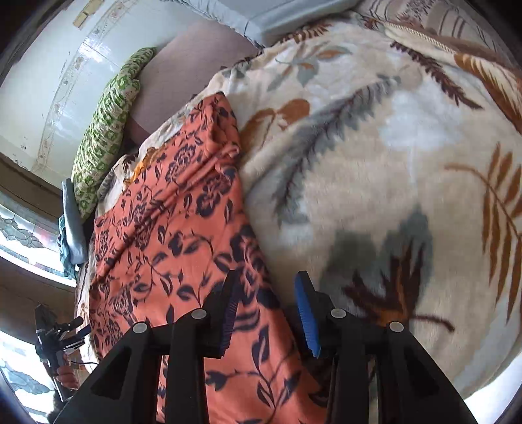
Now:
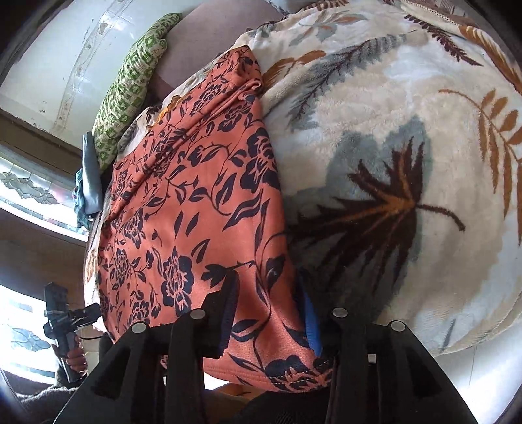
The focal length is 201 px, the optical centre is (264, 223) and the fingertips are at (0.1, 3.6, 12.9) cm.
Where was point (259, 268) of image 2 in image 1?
[267, 382]
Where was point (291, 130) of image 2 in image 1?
[278, 223]
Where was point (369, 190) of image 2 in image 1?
[363, 305]
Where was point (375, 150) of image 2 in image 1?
[372, 256]
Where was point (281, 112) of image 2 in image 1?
[264, 190]
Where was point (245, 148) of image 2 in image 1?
[229, 251]
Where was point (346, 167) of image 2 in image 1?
[341, 278]
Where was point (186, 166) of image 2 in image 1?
[168, 254]
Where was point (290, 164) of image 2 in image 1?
[282, 274]
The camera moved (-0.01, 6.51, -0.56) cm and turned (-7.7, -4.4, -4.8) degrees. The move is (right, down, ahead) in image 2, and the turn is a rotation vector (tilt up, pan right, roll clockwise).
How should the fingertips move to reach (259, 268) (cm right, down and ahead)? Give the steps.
Same point in image 1: (267, 382)
Lens distortion: too large to triangulate
Estimated depth ≈ 11.7 cm
Right of the camera = (x - centre x) · depth / focal length = (259 - 264) · 11.7 / 201 = -0.3 cm
Down from the camera = (y - centre y) · depth / focal length = (268 - 223) · 11.7 / 201 = 2.6 cm
From the fingertips = (right, down, depth) - fingertips = (-0.3, 2.6, 11.7) - (0.1, 3.6, 12.9) = (-0.4, -1.0, -1.2) cm
Between the fingers? maybe
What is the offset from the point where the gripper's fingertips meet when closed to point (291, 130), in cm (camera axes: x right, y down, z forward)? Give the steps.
Same point in image 1: (278, 223)
Lens distortion: too large to triangulate
Estimated depth ≈ 17.2 cm
Right of the camera ≈ 2.5 cm
Down from the camera ≈ -8.6 cm
From the fingertips = (right, down, depth) - fingertips = (2.5, -8.6, 17.2) - (0.1, 3.6, 12.9) = (2.4, -12.2, 4.3) cm
Between the fingers? no
